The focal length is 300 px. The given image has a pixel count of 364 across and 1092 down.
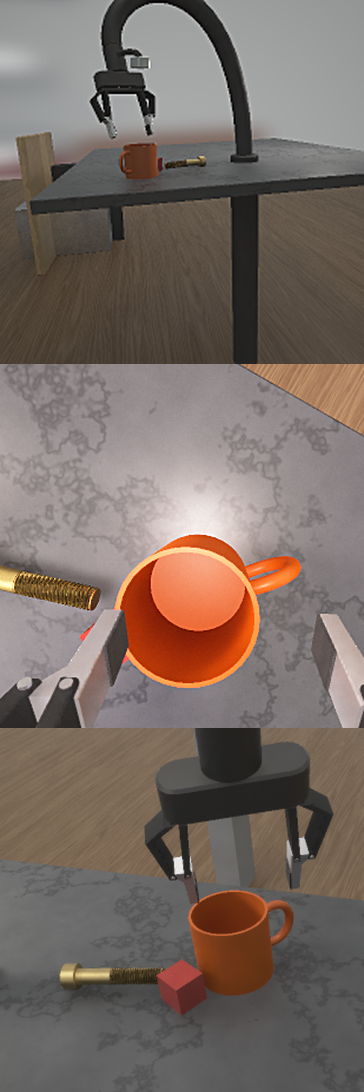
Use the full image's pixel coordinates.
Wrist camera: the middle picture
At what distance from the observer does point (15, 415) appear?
26.8 centimetres

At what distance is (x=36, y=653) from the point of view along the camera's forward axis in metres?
0.294

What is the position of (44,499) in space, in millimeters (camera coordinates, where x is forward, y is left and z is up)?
(274, 116, 40)

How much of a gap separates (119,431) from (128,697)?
23.5 cm

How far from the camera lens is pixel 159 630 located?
0.797 feet

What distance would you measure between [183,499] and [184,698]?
7.09 inches

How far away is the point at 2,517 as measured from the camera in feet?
0.923

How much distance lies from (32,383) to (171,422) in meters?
0.118

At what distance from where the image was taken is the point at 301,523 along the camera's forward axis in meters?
0.247

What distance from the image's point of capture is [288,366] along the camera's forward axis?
2.965 ft

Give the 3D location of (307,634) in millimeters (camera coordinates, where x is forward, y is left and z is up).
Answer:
(259, -110, -78)

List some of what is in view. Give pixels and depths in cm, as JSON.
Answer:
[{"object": "mug", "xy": [196, 609], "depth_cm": 26.5}, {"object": "bolt", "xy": [11, 580], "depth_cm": 26.1}]

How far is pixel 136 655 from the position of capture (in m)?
0.196

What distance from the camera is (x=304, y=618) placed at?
0.843 feet
